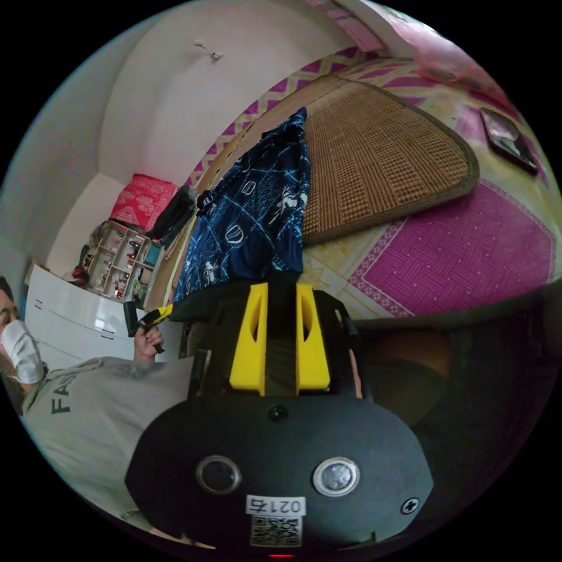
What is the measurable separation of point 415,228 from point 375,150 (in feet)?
0.623

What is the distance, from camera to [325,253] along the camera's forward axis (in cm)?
24.9

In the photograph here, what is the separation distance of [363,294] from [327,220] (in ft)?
0.433

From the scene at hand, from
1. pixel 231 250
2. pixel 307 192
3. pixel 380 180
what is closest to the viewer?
pixel 380 180

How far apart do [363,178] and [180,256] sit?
101.4 centimetres

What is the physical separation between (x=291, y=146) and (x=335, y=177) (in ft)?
0.842

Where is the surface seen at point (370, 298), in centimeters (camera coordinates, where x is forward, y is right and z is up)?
(18.4, 10.7, -1.6)

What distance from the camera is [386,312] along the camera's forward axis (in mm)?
167

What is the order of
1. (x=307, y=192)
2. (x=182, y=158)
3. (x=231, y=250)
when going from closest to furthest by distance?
(x=307, y=192) < (x=231, y=250) < (x=182, y=158)

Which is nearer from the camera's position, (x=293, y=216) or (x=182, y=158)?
(x=293, y=216)

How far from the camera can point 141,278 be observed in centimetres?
257.1

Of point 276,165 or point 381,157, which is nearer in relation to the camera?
point 381,157

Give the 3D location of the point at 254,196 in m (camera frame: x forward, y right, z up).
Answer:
(0.444, -0.086, 0.262)

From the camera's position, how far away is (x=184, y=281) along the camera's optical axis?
65.1cm

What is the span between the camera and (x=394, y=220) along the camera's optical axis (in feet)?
0.602

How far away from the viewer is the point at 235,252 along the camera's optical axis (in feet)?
1.277

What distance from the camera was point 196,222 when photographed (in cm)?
88.2

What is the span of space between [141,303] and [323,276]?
3.471 metres

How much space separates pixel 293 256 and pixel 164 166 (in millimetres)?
3600

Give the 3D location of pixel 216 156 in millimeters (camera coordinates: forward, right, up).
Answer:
(1993, -1044, 2030)

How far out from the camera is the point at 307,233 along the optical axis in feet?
0.885

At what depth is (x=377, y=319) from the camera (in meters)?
0.170

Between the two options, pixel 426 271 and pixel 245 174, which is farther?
pixel 245 174
